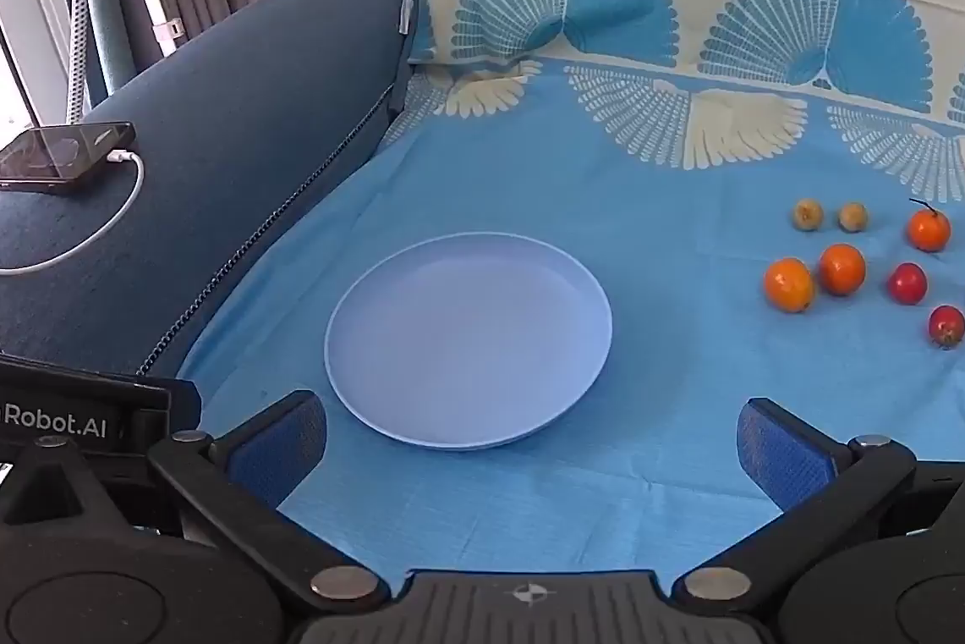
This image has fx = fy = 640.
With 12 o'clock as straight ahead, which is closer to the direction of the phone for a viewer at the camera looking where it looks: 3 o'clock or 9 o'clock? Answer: 9 o'clock
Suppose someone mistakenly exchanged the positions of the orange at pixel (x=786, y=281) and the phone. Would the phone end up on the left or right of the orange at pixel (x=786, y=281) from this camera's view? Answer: right
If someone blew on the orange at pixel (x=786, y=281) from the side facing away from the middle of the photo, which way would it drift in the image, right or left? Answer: left
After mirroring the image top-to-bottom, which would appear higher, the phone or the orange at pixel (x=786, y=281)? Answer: the orange
